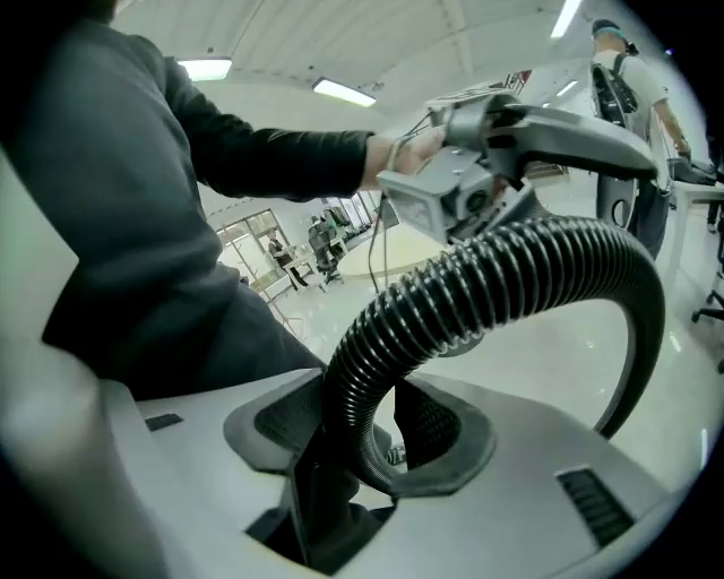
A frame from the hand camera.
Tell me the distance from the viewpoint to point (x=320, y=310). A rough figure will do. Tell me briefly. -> The camera sees point (x=320, y=310) at a depth of 9 ft.
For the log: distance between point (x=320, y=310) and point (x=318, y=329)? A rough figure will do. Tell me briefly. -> The real-world distance between point (x=320, y=310) and point (x=318, y=329) is approximately 2 ft.
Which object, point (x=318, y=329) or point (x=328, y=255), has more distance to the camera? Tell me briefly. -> Of point (x=318, y=329) and point (x=328, y=255), the camera is farther from point (x=328, y=255).
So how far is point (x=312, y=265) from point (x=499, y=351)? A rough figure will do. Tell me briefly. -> Straight-line distance, point (x=312, y=265) to point (x=499, y=351): 9 ft.
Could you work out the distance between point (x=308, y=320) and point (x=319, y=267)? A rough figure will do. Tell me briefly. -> Point (x=319, y=267) lies at a distance from point (x=308, y=320) of about 3 ft.
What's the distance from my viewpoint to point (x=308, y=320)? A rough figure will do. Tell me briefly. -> Point (x=308, y=320) has a depth from the camera of 8 ft.
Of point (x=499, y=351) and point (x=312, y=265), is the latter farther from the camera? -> Yes.
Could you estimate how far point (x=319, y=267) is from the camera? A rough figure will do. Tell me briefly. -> The distance between the lens and point (x=319, y=267) is 10 ft.
